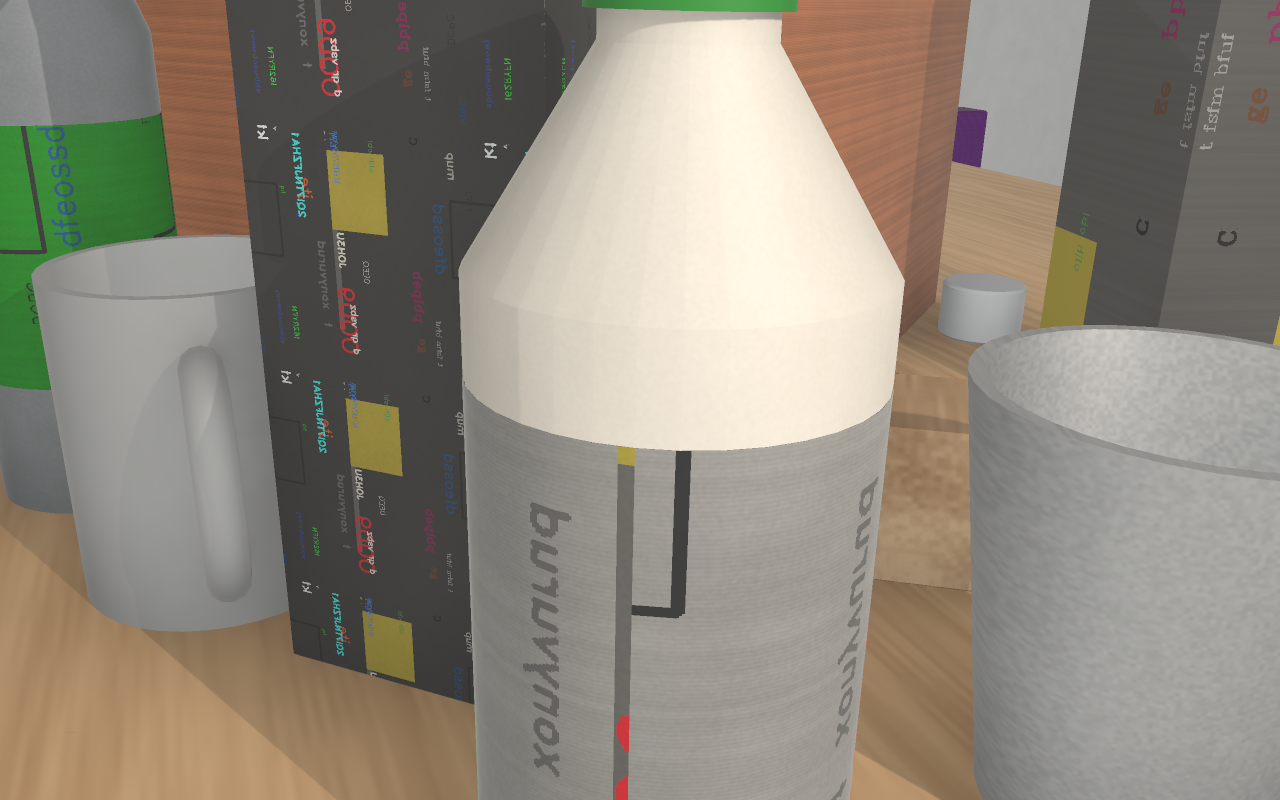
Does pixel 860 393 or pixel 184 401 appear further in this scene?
pixel 184 401

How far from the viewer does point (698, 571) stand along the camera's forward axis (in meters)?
0.148

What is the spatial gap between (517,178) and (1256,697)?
0.467 feet

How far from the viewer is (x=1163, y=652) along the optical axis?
0.176 meters

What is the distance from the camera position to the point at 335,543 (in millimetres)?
249

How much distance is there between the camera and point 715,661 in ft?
0.501

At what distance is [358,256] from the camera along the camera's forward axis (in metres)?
0.221

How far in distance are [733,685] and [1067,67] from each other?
421.0 cm

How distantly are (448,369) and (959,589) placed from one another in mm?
160

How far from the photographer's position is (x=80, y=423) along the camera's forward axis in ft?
0.854

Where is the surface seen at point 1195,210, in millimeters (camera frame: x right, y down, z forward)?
(180, -61, 356)

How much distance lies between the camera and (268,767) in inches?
8.99

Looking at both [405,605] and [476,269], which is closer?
[476,269]

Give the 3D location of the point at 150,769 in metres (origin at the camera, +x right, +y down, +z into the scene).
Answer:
(-0.101, 0.076, 0.227)

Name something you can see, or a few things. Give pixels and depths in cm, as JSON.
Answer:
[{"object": "cylinder", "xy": [980, 307], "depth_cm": 50.8}]

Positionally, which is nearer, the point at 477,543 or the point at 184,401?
the point at 477,543

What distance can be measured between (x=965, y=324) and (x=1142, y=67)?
0.162 m

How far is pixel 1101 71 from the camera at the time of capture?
0.398 metres
